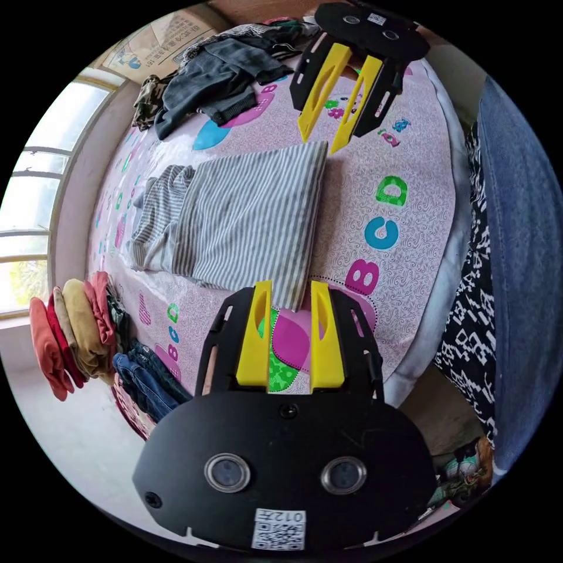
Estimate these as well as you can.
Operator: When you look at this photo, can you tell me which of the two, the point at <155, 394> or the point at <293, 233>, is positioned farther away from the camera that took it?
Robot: the point at <155, 394>
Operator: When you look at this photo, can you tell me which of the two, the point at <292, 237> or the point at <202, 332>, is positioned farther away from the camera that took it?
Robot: the point at <202, 332>
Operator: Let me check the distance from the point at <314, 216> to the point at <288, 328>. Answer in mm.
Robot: 162 millimetres
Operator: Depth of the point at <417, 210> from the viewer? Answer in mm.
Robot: 165 millimetres
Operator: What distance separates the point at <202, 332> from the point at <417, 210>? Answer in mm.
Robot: 412 millimetres
